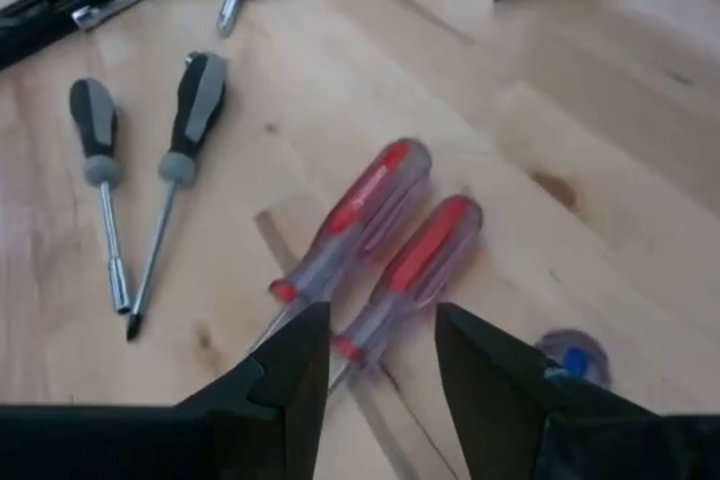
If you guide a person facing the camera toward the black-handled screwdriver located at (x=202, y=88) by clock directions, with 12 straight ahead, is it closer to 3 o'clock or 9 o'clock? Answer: 3 o'clock
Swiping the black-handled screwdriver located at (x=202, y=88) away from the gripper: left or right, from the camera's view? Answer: left
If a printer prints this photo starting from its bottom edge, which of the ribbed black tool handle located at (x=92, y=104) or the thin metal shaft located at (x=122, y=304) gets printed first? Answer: the thin metal shaft
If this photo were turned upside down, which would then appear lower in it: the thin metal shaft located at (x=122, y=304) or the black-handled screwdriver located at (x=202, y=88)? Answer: the black-handled screwdriver
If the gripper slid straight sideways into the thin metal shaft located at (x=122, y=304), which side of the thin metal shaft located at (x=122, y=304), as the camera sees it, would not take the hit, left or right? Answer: left
